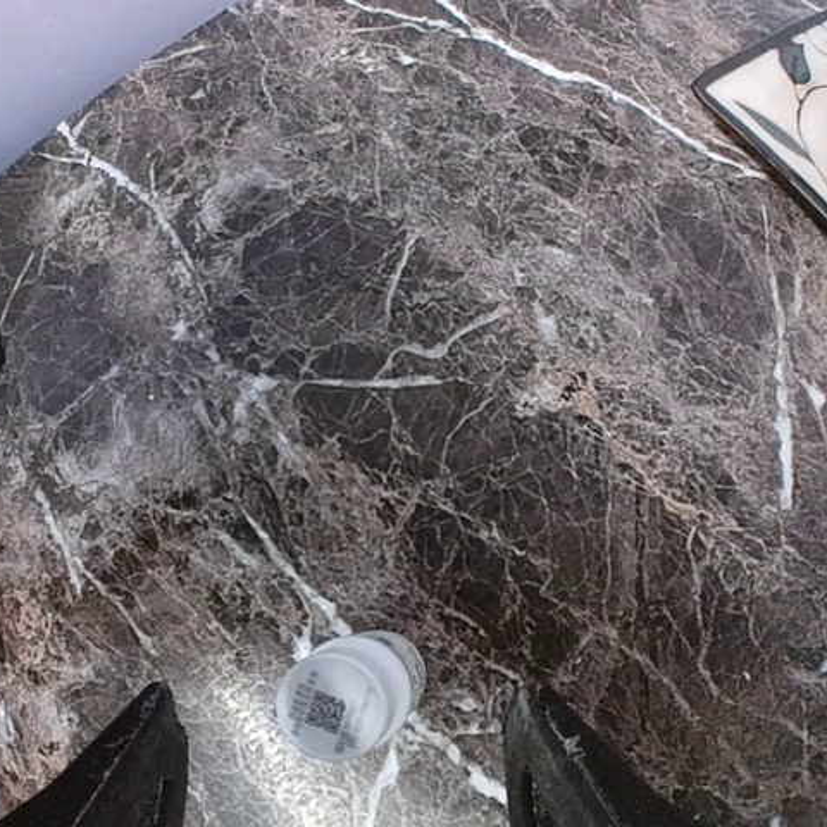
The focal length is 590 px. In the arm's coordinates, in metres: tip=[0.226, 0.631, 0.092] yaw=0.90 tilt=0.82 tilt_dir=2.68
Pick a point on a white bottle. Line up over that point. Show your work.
White bottle: pixel (347, 696)
Spot straight below the gripper: (371, 697)
Error right in the image ≈ -0.006 m
Error up in the image ≈ 0.001 m
Image right, in the arm's axes = (cos(yaw), sin(yaw)) = (cos(0.90), sin(0.90)) = (0.622, 0.783)
Image up, in the arm's axes = (-sin(yaw), cos(yaw)) = (-0.783, 0.622)
Move = error right · image right + error up · image up = -0.006 · (0.622, 0.783) + 0.001 · (-0.783, 0.622) = (-0.005, -0.004) m
New position = tip + move = (0.226, 0.631) + (-0.005, -0.004) = (0.221, 0.627) m
Length of the move = √((-0.005)² + (-0.004)²) = 0.006 m
Lined up already (within 0.02 m)? 0.006 < 0.02, so yes
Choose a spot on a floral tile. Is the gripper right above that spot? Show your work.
Floral tile: pixel (810, 95)
Spot straight below the gripper: (371, 697)
Error right in the image ≈ 0.195 m
Error up in the image ≈ 0.207 m
Image right, in the arm's axes = (cos(yaw), sin(yaw)) = (cos(0.90), sin(0.90)) = (0.622, 0.783)
Image up, in the arm's axes = (-sin(yaw), cos(yaw)) = (-0.783, 0.622)
Move = error right · image right + error up · image up = 0.195 · (0.622, 0.783) + 0.207 · (-0.783, 0.622) = (-0.041, 0.281) m
New position = tip + move = (0.226, 0.631) + (-0.041, 0.281) = (0.185, 0.912) m
Length of the move = √((-0.041)² + 0.281²) = 0.284 m
Lined up (within 0.02 m)? 0.284 ≥ 0.02, so no
